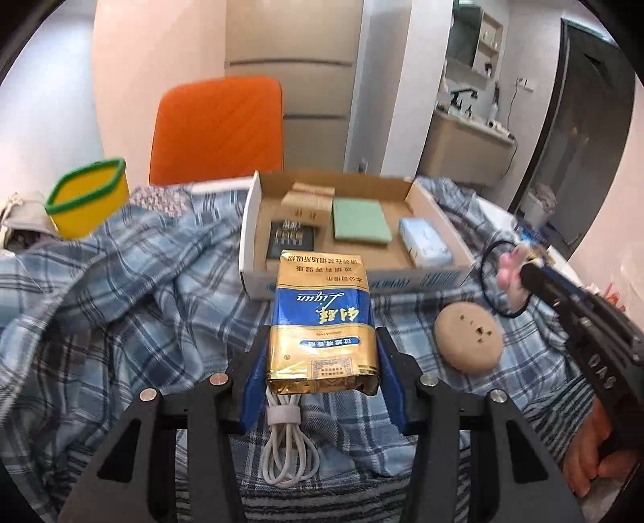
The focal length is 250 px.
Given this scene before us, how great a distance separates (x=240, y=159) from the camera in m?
0.536

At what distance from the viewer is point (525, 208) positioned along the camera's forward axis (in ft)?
5.418

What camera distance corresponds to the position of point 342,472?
12.7 cm

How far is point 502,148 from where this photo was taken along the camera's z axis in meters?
1.216

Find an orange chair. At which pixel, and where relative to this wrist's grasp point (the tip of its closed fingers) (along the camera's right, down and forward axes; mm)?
(217, 128), offset (-250, -373, 362)

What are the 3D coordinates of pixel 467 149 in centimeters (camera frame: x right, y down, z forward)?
(90.3, -73.1, 119.4)

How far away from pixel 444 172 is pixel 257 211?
4.653ft

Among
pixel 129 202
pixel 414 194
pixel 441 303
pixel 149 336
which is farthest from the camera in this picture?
pixel 414 194

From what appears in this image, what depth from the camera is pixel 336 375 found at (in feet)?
0.297

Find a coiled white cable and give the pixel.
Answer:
(288, 450)

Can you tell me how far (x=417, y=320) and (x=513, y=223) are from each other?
1.289 ft

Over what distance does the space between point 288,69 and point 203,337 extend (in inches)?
37.93

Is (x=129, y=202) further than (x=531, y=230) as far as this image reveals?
No

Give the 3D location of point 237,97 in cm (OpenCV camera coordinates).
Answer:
(-19.6, -40.0, 45.5)

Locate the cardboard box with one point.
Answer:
[250, 241]

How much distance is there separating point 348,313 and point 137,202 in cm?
32.7

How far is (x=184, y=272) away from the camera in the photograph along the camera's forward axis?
23.1 cm

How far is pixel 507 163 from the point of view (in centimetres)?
132.0

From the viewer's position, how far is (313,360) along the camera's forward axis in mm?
96

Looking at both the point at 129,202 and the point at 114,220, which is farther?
the point at 129,202
